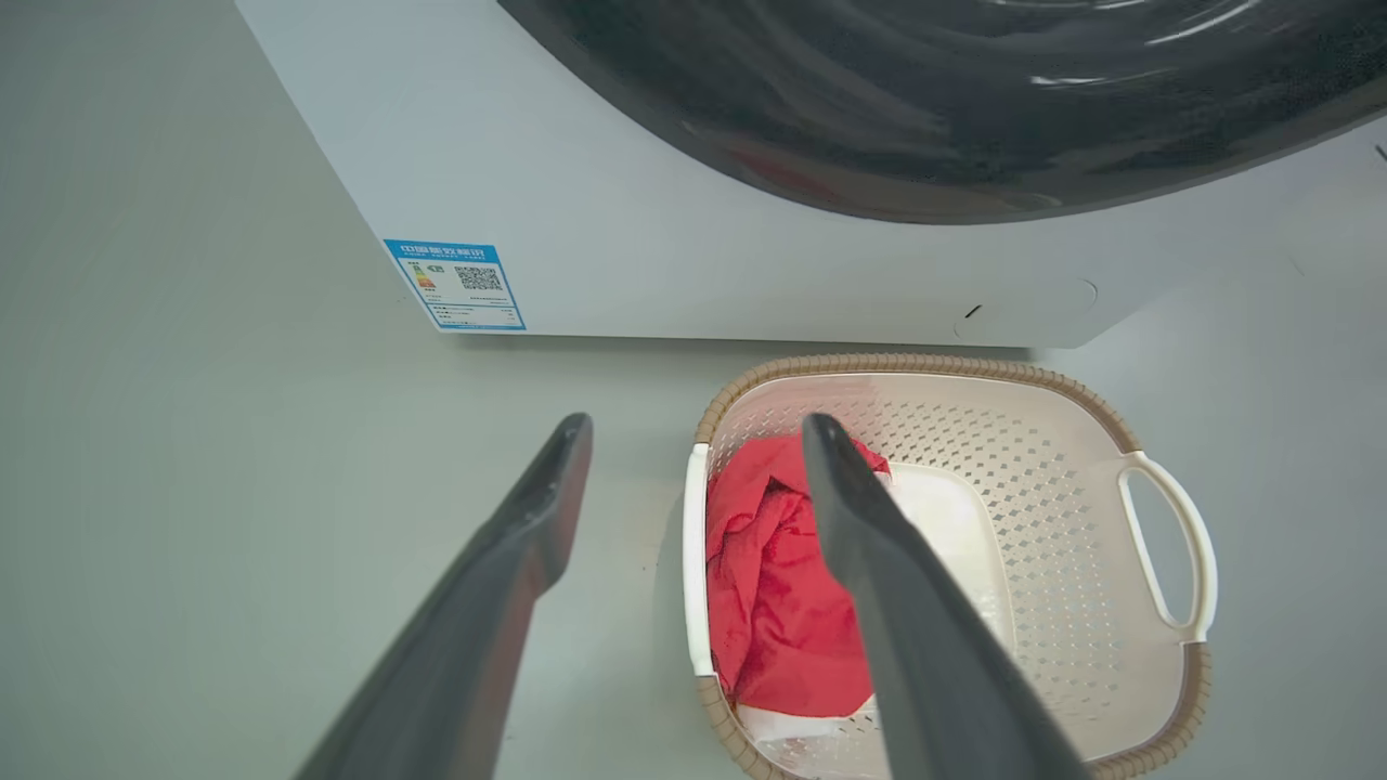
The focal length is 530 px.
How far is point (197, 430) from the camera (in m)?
0.40
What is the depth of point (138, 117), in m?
0.51
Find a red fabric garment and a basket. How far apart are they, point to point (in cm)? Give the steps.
Red fabric garment: at (782, 619), depth ≈ 29.5 cm
Basket: at (989, 426), depth ≈ 39.3 cm
Offset in the image plane ≈ 20.1 cm
Depth offset = 39.3 − 29.5 = 9.8 cm
Straight-line distance = √(offset in the image plane² + depth offset²) = √(20.1² + 9.8²) = 22.4 cm
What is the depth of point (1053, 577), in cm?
37.9
